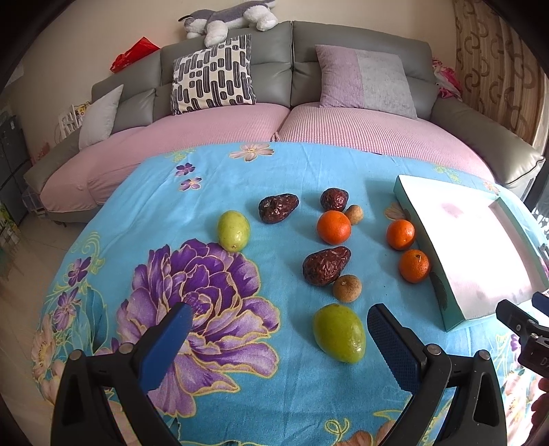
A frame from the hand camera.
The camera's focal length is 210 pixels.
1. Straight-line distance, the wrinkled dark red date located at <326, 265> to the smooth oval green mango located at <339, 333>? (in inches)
Roughly 2.5in in a straight line.
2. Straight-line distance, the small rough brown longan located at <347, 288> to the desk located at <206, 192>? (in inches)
Roughly 9.5in in a straight line.
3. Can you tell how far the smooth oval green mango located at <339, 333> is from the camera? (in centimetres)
Maybe 13.7cm.
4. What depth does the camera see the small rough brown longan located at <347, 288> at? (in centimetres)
Around 17.1cm.
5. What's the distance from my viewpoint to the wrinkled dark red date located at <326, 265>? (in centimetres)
Somewhere near 18.0cm.
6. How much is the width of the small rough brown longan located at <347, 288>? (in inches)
Just about 1.0in.
